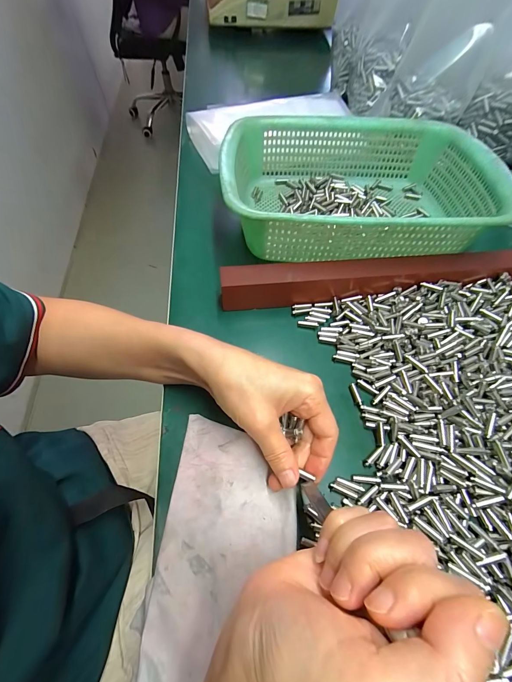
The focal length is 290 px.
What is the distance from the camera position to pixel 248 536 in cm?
19.7

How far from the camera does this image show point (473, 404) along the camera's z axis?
0.24 metres

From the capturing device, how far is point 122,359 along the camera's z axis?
245 mm

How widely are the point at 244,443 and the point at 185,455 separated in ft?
0.15

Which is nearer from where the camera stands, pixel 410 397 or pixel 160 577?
pixel 160 577

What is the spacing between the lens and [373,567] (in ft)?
0.36

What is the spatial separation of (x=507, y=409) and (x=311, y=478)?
181 millimetres

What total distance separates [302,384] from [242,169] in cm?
32.8

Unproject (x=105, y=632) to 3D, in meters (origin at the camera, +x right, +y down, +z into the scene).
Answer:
(-0.143, 0.279, 0.263)

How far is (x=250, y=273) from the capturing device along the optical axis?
290 mm

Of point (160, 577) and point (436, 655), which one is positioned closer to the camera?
point (436, 655)

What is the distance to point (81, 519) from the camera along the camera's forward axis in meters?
0.28

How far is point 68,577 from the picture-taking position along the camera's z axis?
24.0 cm

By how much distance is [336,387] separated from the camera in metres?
0.27

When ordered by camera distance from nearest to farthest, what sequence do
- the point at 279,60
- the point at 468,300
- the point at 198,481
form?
the point at 198,481, the point at 468,300, the point at 279,60

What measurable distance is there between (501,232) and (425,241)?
0.21 metres

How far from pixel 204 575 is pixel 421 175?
52.1 centimetres

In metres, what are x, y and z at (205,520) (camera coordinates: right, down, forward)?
(-0.035, 0.129, 0.202)

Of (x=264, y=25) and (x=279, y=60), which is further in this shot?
(x=279, y=60)

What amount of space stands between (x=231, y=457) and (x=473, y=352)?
0.789ft

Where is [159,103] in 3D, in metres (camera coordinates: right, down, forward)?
(-0.665, -1.642, 2.138)

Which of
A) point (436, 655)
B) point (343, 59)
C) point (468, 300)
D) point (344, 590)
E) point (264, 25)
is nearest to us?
point (436, 655)

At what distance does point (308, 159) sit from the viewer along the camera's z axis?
426 mm
